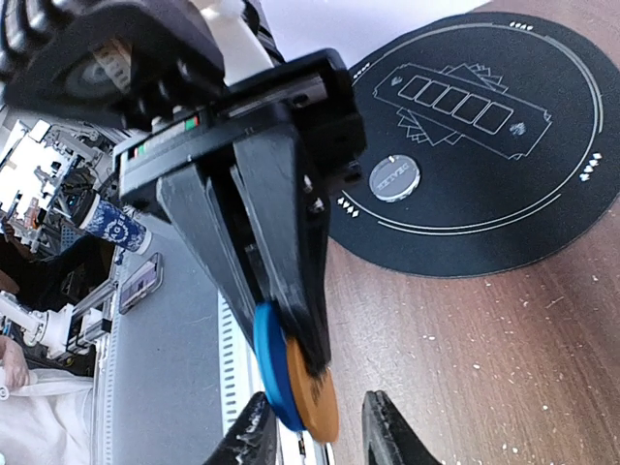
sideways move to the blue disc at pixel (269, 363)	1.4 centimeters to the left
